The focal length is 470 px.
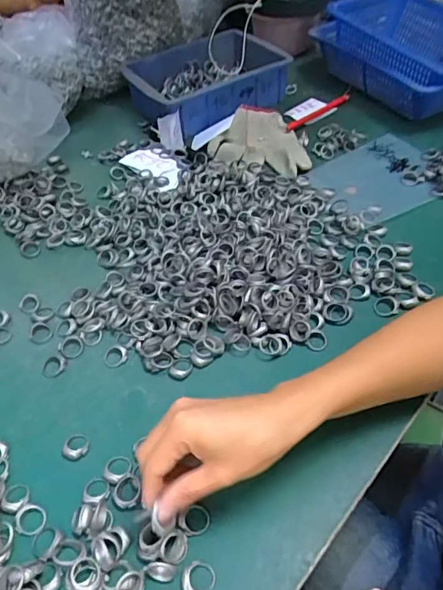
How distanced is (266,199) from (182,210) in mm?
113

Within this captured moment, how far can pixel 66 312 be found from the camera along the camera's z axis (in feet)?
1.70

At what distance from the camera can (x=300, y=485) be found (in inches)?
14.97

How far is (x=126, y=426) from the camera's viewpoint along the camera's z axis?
42.6cm

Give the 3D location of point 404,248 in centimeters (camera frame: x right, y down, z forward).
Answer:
(21.5, -5.5, 54.8)

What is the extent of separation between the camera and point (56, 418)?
43.7 cm

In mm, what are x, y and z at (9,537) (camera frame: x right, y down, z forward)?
(-163, 187, 360)

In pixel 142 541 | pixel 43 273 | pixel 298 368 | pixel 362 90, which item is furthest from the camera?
pixel 362 90

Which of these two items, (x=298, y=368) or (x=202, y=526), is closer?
(x=202, y=526)

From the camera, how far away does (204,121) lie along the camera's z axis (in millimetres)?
763

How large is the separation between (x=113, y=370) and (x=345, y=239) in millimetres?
311

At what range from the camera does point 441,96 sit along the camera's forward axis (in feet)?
2.34

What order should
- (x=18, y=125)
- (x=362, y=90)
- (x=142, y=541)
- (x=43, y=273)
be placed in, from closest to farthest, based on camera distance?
1. (x=142, y=541)
2. (x=43, y=273)
3. (x=18, y=125)
4. (x=362, y=90)

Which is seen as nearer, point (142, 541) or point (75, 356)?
point (142, 541)

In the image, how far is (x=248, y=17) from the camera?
3.271 feet

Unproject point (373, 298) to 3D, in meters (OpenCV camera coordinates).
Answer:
(0.163, 0.004, 0.502)

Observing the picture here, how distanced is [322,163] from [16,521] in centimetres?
57.9

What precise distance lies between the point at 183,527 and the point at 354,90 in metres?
0.76

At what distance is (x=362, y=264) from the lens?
1.738 ft

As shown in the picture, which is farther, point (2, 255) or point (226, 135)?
point (226, 135)

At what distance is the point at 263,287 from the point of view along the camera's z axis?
501mm

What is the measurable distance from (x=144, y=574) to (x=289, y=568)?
10.5 cm

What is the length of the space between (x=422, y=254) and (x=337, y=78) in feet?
1.57
